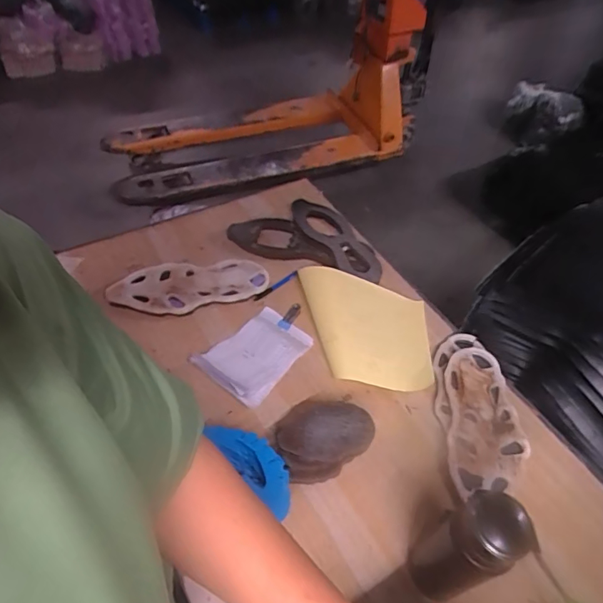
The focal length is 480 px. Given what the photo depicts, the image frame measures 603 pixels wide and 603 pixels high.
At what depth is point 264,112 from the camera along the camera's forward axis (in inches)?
94.34

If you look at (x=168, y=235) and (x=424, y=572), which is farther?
(x=168, y=235)

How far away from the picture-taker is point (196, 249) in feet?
3.258

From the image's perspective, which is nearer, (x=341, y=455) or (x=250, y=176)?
(x=341, y=455)

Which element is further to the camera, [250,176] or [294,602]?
[250,176]

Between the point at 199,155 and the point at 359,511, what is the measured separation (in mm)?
1885

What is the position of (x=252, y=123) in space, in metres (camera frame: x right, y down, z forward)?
(-0.249, -0.902, 2.424)

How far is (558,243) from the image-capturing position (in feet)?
3.651

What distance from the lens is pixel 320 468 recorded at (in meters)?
0.675

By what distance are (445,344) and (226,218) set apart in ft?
1.845

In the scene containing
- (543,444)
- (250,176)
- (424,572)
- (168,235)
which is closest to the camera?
(424,572)

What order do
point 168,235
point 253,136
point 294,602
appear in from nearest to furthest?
point 294,602 → point 168,235 → point 253,136

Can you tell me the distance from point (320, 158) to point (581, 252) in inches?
52.42

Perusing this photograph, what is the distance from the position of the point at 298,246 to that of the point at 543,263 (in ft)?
1.766

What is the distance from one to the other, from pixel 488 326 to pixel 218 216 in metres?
0.668

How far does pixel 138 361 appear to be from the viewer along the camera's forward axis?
0.312 meters

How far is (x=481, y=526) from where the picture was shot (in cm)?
48.1

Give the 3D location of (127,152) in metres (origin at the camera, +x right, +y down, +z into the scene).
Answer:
(-0.821, -0.706, 2.263)

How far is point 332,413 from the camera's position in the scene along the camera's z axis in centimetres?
69.1

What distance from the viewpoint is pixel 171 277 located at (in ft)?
2.968

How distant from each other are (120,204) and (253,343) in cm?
155.2

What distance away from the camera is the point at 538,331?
38.02 inches

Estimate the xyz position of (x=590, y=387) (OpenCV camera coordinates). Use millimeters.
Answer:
(554, 165, 917)
